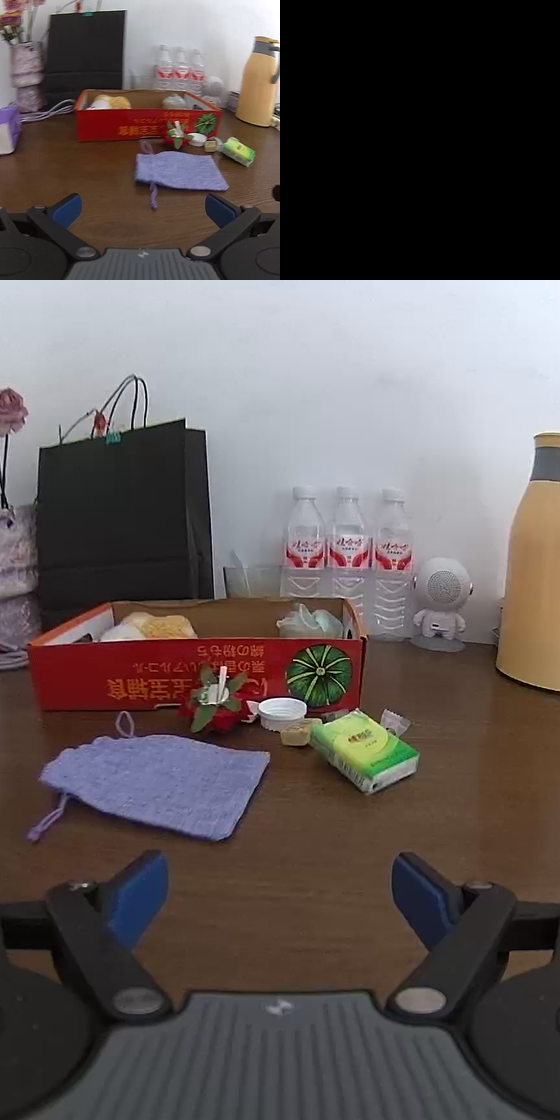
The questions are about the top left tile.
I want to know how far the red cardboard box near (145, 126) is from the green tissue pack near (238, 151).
196 millimetres

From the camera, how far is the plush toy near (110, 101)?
530 millimetres

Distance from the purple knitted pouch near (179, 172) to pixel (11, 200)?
257 millimetres

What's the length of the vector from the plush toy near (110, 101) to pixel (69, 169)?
273 millimetres

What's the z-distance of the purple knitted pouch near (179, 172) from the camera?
304 millimetres

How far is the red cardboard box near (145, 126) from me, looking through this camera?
408 millimetres

